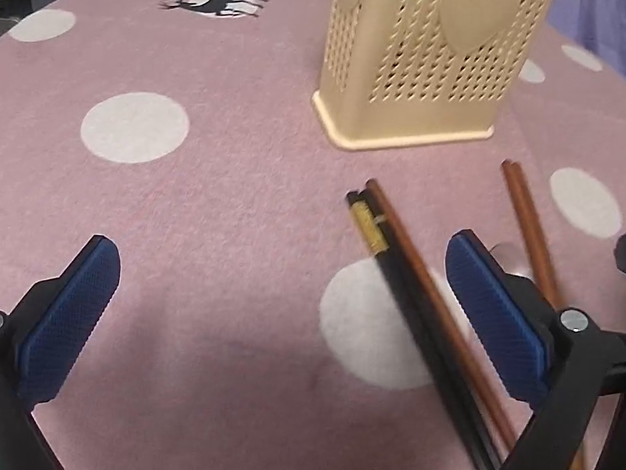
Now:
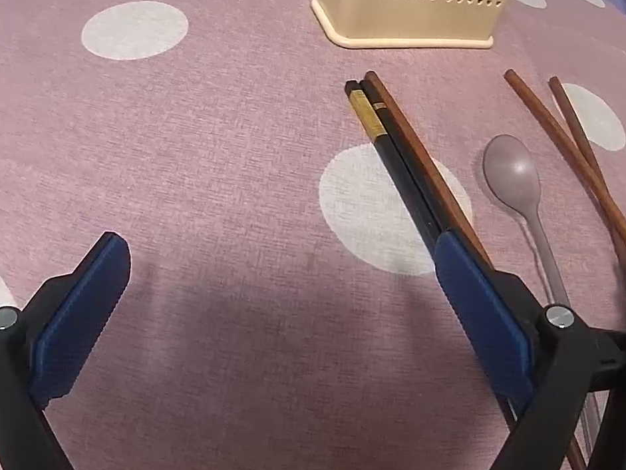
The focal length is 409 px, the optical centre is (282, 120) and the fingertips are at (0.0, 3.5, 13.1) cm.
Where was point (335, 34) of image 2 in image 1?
[336, 136]
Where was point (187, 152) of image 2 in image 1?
[192, 270]
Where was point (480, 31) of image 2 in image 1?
[481, 123]
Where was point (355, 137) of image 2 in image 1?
[356, 252]
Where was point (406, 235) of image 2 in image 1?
[402, 350]
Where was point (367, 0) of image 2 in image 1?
[370, 105]
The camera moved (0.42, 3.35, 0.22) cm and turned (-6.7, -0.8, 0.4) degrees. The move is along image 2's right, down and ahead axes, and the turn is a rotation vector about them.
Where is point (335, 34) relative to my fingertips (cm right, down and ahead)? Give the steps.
In image 1: (336, 136)
Lens distortion: small
Without the rotation = (336, 136) rotated by (6.7, 0.8, -0.4) degrees = (342, 88)
Parallax in y = 88 - 34 = 54 px
Pixels from centre = 88 - 120 = -32 px
Depth = (focal length * move down - pixels from centre * move ahead) / parallax = (409 * 3.35 - (-32) * 0.22) / 54 = (1370.15 - (-7.04)) / 54 = 1377.19 / 54 = 25.5 cm
Right of the camera = (x - centre x) * depth / focal length = (335 - 282) * 25.5 / 409 = 3.3 cm
Down from the camera = (y - centre y) * depth / focal length = (34 - 120) * 25.5 / 409 = -5.4 cm
Offset = (right, down, depth) - fingertips = (3.3, -5.4, 25.5) - (0.0, 3.5, 13.1) = (3.3, -8.9, 12.4) cm
Would the fingertips close on that exact spot? no
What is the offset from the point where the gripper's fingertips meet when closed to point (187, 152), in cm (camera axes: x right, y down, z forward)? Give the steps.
In image 1: (192, 270)
Lens distortion: too large to triangulate
Depth ≈ 17.9 cm
Right of the camera = (x - centre x) * depth / focal length = (187 - 282) * 17.9 / 409 = -4.2 cm
Down from the camera = (y - centre y) * depth / focal length = (152 - 120) * 17.9 / 409 = 1.4 cm
Offset = (right, down, depth) - fingertips = (-4.2, 1.4, 17.9) - (0.0, 3.5, 13.1) = (-4.2, -2.1, 4.8) cm
Would the fingertips close on that exact spot? no
